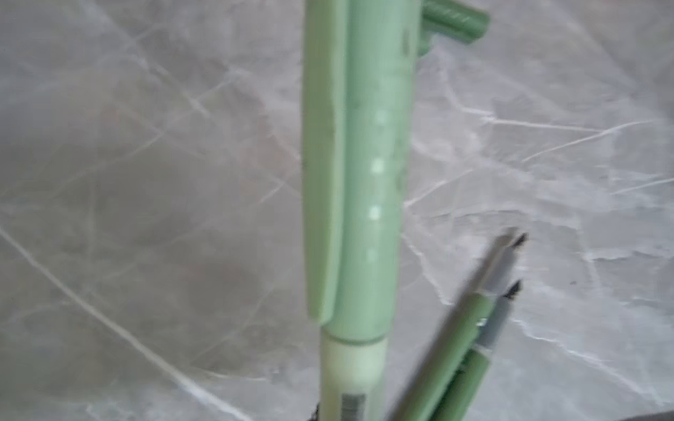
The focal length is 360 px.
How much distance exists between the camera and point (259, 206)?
0.577 feet

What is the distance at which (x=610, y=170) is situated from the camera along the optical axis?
0.744 feet

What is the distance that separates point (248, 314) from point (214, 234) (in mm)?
38

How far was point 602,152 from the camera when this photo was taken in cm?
22.8

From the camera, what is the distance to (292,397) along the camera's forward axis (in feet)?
0.52

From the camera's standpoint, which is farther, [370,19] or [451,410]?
[451,410]

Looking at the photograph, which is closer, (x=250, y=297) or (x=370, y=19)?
(x=370, y=19)

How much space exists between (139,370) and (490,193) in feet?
0.63

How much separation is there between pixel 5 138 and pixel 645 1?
1.288 feet

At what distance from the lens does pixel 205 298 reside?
0.530ft

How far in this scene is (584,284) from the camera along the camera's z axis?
20.5 cm

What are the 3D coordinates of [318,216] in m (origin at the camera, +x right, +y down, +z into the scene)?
(-0.003, 0.001, 0.050)

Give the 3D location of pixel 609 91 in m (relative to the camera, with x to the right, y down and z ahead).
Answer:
(0.178, -0.071, 0.240)

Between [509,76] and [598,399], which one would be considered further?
[509,76]

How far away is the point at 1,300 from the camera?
5.75 inches

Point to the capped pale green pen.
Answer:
(353, 364)

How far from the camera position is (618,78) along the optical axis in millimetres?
244

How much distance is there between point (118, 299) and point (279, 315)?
69mm
